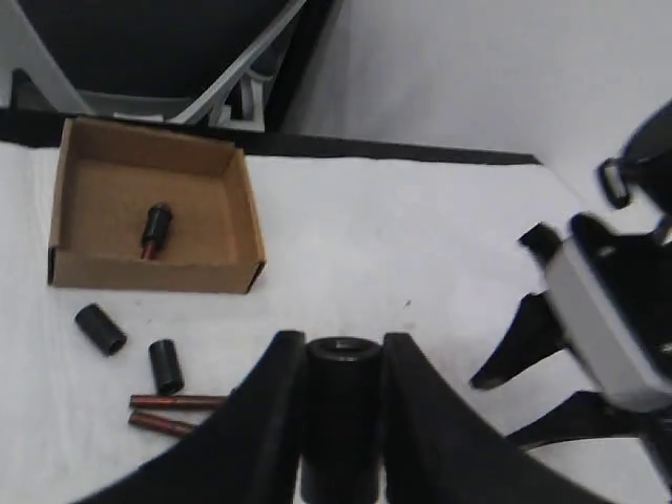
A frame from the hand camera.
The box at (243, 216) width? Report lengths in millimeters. 156
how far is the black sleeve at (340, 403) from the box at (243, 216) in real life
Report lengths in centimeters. 37.6
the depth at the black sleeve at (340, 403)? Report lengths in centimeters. 10.6
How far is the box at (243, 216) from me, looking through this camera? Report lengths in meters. 0.469
